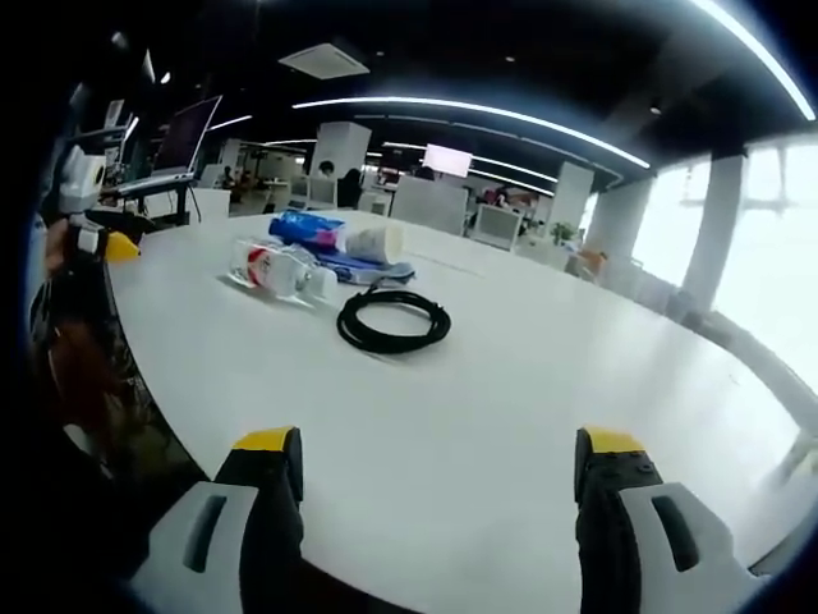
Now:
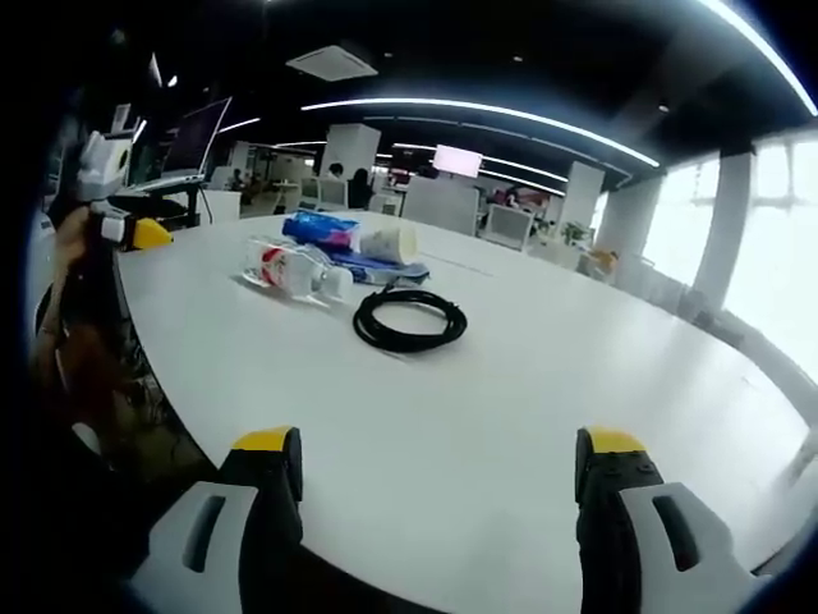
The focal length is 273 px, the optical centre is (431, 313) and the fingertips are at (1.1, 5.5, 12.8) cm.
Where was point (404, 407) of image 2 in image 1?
[389, 409]
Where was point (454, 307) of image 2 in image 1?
[438, 308]
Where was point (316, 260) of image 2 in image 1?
[301, 260]
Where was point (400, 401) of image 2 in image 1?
[385, 402]
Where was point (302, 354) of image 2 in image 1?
[286, 356]
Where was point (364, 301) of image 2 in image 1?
[349, 302]
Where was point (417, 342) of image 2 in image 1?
[401, 343]
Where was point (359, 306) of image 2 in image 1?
[343, 307]
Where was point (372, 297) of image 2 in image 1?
[356, 298]
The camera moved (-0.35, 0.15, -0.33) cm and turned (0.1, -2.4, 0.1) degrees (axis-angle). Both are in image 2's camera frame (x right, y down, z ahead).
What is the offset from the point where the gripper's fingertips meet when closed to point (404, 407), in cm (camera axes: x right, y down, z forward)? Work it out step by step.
Same point in image 1: (389, 409)
Lens distortion: small
With the camera's turn undone = (389, 409) rotated by (-0.1, 2.4, -0.1) degrees = (401, 409)
Disparity in x = 401 − 404 = -3 px, too small to triangulate
Depth ≈ 18.7 cm
Right of the camera ≈ -2.0 cm
Down from the camera ≈ 6.8 cm
From the fingertips = (right, down, depth) − fingertips = (-2.0, 6.8, 18.7) − (1.1, 5.5, 12.8) = (-3.1, 1.3, 5.9) cm
If I closed now, would that point be between the fingertips? no
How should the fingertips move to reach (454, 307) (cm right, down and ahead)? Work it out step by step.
Same point in image 1: (438, 308)
Lens distortion: small
With the camera's turn undone = (438, 308) rotated by (-0.1, 2.4, -0.1) degrees = (449, 308)
Disparity in x = 449 − 454 = -5 px, too small to triangulate
Depth ≈ 32.2 cm
Right of the camera = (x − centre x) × depth ÷ focal length = (454 − 431) × 32.2 ÷ 273 = 2.7 cm
Down from the camera = (y − centre y) × depth ÷ focal length = (307 − 313) × 32.2 ÷ 273 = -0.7 cm
From the fingertips = (right, down, depth) − fingertips = (2.7, -0.7, 32.2) − (1.1, 5.5, 12.8) = (1.6, -6.2, 19.4) cm
If I closed now, would that point be between the fingertips? no
